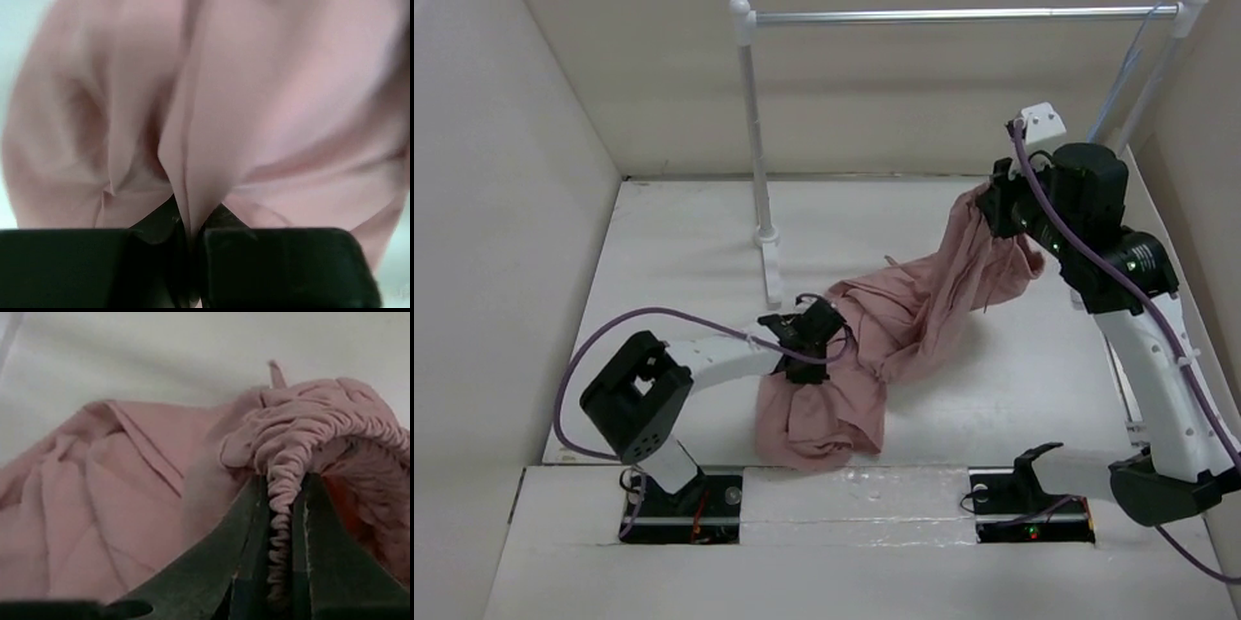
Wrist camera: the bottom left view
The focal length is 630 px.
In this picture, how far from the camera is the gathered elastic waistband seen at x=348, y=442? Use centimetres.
14.5cm.
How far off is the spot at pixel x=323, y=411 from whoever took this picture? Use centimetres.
14.0cm.
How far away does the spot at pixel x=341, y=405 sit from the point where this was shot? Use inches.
5.6in.
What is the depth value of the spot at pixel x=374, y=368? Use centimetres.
56.1cm.
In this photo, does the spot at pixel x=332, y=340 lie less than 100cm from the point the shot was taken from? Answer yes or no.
Yes.
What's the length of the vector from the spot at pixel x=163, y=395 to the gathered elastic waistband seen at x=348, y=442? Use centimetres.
44.5cm.
